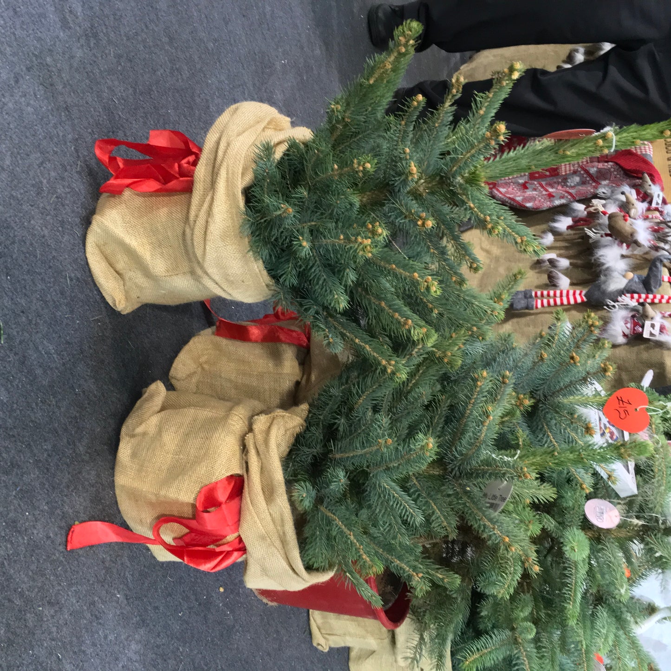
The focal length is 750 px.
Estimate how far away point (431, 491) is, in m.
1.022
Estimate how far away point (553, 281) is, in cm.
146.0
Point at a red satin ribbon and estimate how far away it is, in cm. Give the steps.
Position in the image: (197, 535)
Endpoints: (66, 546), (239, 522)
Size in pixels = √((239 - 66)² + (546 - 522)²) = 175 px
True size ≈ 24.4 cm
Depth = focal length · true size / size in pixels = 750 · 24.4 / 175 = 104.6 cm
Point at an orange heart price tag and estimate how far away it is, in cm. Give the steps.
Position in the image: (628, 410)
Endpoints: (613, 394), (645, 429)
Size in pixels = √((645 - 613)² + (429 - 394)²) = 47 px
True size ≈ 6.3 cm
Depth = focal length · true size / size in pixels = 750 · 6.3 / 47 = 100.5 cm
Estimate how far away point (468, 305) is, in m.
0.956
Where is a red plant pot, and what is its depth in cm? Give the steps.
Position in the image: (343, 601)
Endpoints: (256, 590), (409, 609)
Size in pixels = √((409 - 256)² + (609 - 590)²) = 154 px
True size ≈ 23.6 cm
Depth = focal length · true size / size in pixels = 750 · 23.6 / 154 = 114.9 cm
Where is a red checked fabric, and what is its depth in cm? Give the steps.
Position in the image: (574, 179)
Endpoints: (491, 194), (652, 164)
Size in pixels = √((652 - 491)² + (194 - 164)²) = 164 px
True size ≈ 32.0 cm
Depth = focal length · true size / size in pixels = 750 · 32.0 / 164 = 146.3 cm
